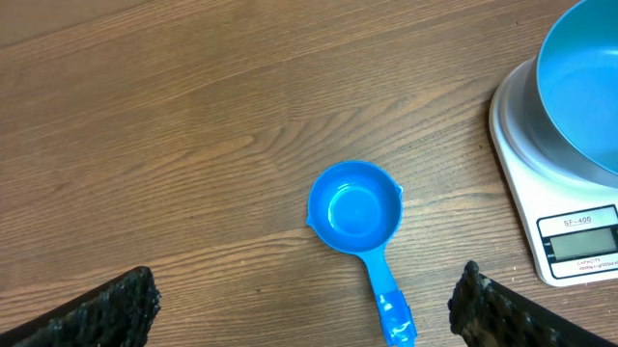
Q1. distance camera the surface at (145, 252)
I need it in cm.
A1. 36.4 cm

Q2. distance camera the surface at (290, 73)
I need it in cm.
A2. 39.2 cm

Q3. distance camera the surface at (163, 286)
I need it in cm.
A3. 35.0 cm

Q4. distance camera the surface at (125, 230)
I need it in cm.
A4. 37.5 cm

